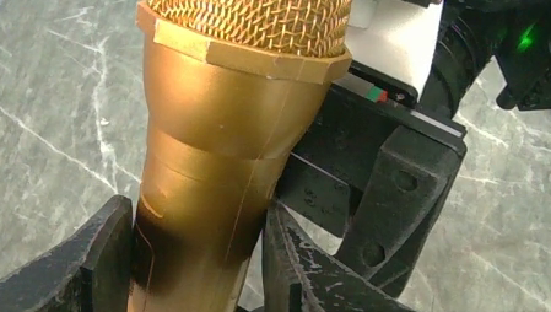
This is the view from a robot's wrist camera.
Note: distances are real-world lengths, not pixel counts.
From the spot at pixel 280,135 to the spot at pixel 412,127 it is 6.9 cm.
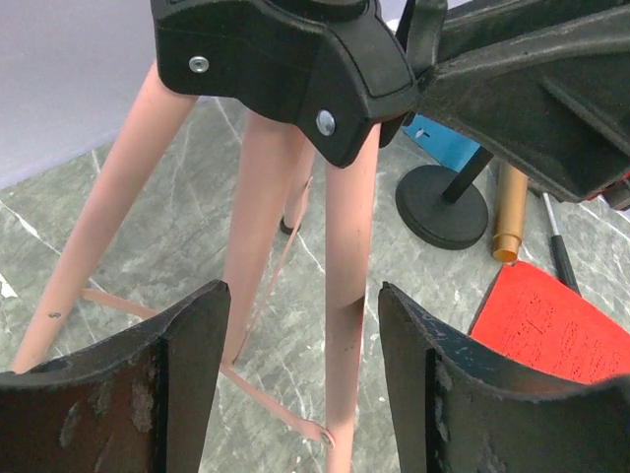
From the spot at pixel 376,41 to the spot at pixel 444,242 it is 38.3 cm.
